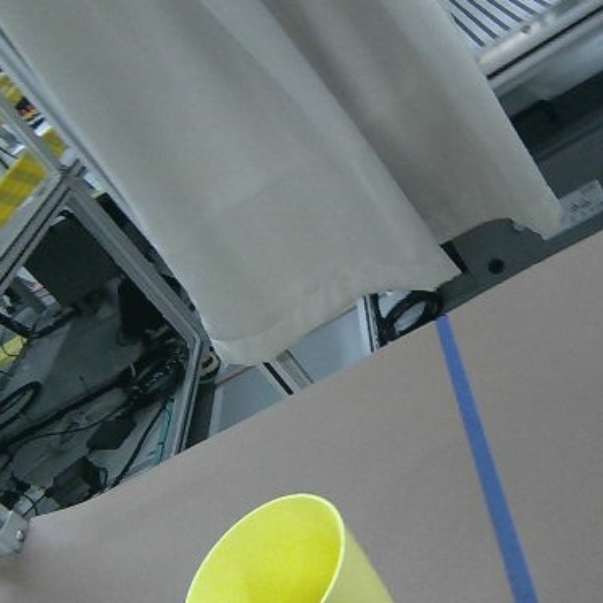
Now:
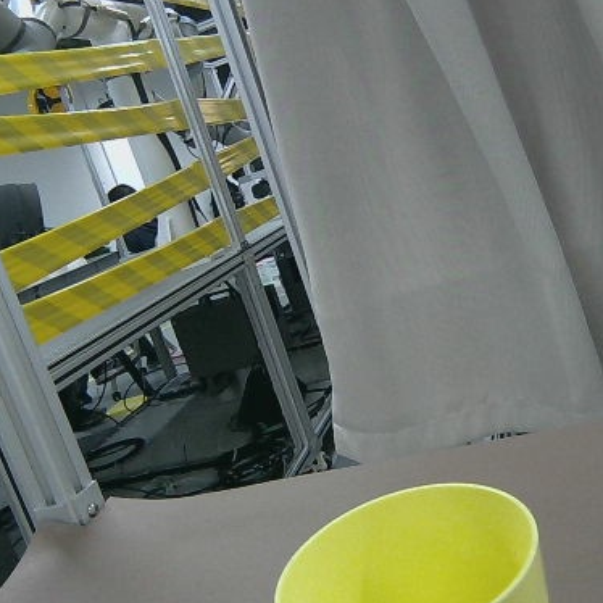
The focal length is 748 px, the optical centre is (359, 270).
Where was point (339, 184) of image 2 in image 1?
[134, 123]
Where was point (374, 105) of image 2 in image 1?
[141, 35]
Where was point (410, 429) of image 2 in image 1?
[279, 321]
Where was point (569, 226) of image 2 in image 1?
[361, 102]
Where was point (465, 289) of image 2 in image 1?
[286, 185]
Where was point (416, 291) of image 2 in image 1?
[243, 200]
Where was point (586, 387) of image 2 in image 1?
[415, 242]
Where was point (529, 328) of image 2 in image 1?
[353, 205]
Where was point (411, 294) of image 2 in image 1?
[240, 204]
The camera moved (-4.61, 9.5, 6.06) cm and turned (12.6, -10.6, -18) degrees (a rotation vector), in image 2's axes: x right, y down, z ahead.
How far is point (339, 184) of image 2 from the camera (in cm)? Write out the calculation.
Same point in image 1: (134, 123)
Lens distortion: small
With the camera's turn undone = (134, 123) rotated by (-12.6, 10.6, 18) degrees = (308, 252)
Disparity in y = 252 - 184 = 68 px
Pixels from centre = 252 - 270 = -18 px
Depth = (focal length * move down - pixels from centre * move ahead) / disparity = (748 * 9.5 - (-18) * 6.06) / 68 = (7106 - (-109.08)) / 68 = 7215.08 / 68 = 106.1 cm
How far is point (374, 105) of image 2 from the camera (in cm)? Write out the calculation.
Same point in image 1: (141, 35)
Lens distortion: small
With the camera's turn undone = (141, 35) rotated by (-12.6, 10.6, 18) degrees = (342, 178)
Disparity in y = 178 - 105 = 73 px
Pixels from centre = 178 - 270 = -92 px
Depth = (focal length * move down - pixels from centre * move ahead) / disparity = (748 * 9.5 - (-92) * 6.06) / 73 = (7106 - (-557.52)) / 73 = 7663.52 / 73 = 105.0 cm
